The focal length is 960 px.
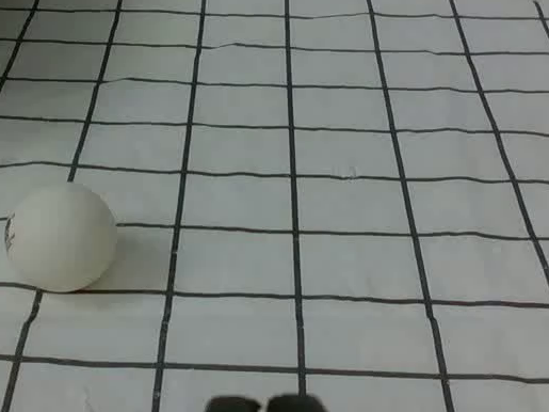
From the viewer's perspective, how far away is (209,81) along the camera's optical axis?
1.605 feet

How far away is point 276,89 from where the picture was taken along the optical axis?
1.594 ft

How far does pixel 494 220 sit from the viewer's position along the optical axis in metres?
0.404

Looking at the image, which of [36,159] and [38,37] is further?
[38,37]

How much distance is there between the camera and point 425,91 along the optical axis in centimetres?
49.0

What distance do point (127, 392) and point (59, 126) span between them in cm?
17.3

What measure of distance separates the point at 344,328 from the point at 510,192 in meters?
0.117

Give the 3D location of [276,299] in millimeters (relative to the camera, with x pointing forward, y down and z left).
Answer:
(357, 35, -1)

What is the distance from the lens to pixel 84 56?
50.5 cm

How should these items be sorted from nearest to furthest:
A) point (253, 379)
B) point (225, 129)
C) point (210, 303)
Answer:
point (253, 379), point (210, 303), point (225, 129)

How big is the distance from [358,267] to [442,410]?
7.5 centimetres

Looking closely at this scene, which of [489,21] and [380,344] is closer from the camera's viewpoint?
[380,344]

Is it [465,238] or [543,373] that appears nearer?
[543,373]

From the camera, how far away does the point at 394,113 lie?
471 millimetres

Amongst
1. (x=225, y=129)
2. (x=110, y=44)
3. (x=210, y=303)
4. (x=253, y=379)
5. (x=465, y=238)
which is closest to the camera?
(x=253, y=379)

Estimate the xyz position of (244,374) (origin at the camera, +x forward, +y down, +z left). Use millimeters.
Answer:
(325, 57, 10)

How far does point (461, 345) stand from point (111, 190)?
0.527ft

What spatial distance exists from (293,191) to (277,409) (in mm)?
304

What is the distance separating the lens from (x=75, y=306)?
1.142 ft

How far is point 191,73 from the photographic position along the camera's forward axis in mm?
497

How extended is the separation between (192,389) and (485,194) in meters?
0.167

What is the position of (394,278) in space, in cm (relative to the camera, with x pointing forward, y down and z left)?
(37.0, 2.7, -4.6)

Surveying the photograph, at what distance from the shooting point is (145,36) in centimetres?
52.7
